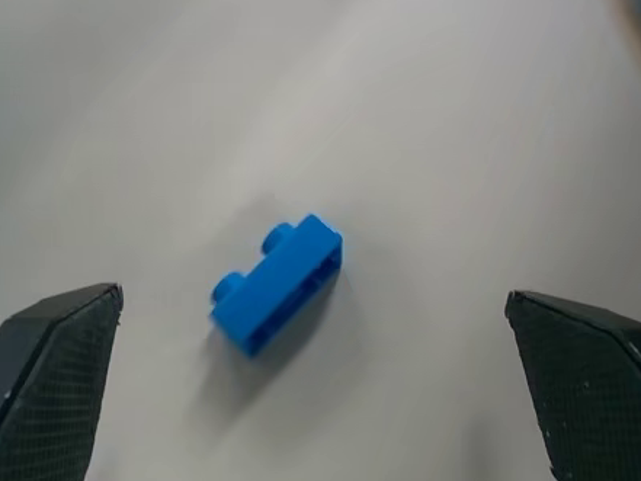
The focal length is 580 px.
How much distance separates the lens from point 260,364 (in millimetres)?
132

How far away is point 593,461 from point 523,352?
24 millimetres

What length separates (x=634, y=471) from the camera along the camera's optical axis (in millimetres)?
71

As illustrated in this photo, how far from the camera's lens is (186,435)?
0.409 feet

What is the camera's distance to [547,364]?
0.091 metres

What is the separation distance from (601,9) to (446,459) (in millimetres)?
132

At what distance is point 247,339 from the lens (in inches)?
4.89

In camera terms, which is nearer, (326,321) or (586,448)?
(586,448)

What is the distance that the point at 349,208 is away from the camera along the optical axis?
14.7 centimetres

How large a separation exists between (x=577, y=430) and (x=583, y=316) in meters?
0.016

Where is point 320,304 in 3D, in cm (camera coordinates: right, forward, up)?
(0.0, 13.7, -1.5)

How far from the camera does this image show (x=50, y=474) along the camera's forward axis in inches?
2.62

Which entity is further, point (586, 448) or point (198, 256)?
point (198, 256)

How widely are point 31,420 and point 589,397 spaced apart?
0.071 m

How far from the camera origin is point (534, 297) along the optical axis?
98mm

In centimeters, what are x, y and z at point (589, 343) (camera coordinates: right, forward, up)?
(3.6, 8.0, -1.4)

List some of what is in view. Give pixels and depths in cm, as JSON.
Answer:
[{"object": "studded blue block", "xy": [276, 284], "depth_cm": 12.8}]

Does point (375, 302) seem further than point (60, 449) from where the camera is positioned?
Yes
